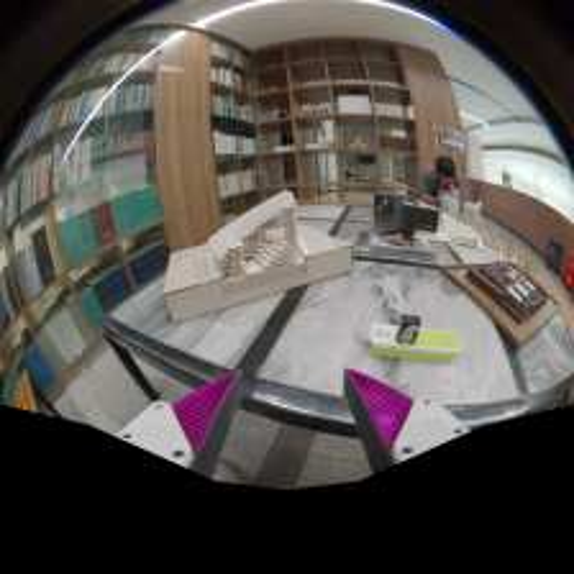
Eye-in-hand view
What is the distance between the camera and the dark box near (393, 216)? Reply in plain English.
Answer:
Around 93.3 cm.
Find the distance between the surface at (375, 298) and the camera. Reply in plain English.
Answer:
The depth is 55.4 cm.
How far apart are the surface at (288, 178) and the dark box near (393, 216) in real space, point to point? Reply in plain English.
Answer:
Just about 326.3 cm.
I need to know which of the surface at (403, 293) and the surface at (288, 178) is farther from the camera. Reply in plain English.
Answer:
The surface at (288, 178) lies farther out.
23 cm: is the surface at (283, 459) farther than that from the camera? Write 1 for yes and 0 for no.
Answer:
1
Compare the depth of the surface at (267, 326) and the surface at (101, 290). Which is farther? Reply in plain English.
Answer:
The surface at (101, 290), I'd say.
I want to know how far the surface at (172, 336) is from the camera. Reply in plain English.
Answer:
Its depth is about 47.1 cm.
